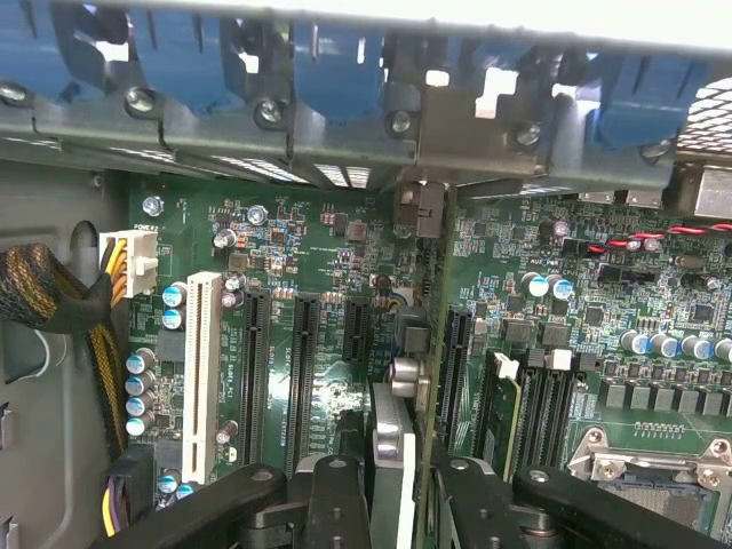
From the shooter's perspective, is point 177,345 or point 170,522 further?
point 177,345

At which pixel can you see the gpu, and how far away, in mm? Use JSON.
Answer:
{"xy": [392, 447], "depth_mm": 118}

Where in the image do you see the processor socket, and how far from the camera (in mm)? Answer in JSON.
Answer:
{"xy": [652, 469], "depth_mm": 196}

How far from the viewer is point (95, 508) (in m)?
0.19

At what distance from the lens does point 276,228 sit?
18.2cm

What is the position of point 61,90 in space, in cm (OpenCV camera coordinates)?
(-4.3, -2.7, 6.3)

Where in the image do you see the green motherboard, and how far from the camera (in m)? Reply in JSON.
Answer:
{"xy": [332, 275], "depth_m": 0.185}

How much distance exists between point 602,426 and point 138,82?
0.690ft

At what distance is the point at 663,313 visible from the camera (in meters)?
0.19

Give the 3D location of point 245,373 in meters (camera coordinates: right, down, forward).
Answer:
(-0.050, 0.039, 0.190)

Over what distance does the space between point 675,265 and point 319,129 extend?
17.9 centimetres

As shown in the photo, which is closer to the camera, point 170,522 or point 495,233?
point 170,522

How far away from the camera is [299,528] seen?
9.4 centimetres

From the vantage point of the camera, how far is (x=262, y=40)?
6.6 centimetres

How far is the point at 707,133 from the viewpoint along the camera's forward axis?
0.12m

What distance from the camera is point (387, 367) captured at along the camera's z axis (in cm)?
19.1

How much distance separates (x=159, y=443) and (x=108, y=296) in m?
0.08

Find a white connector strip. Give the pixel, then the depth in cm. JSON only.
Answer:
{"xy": [204, 378], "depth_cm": 17.9}

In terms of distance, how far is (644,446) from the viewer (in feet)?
0.65

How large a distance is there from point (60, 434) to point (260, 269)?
94 mm

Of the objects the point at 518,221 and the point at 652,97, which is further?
the point at 518,221
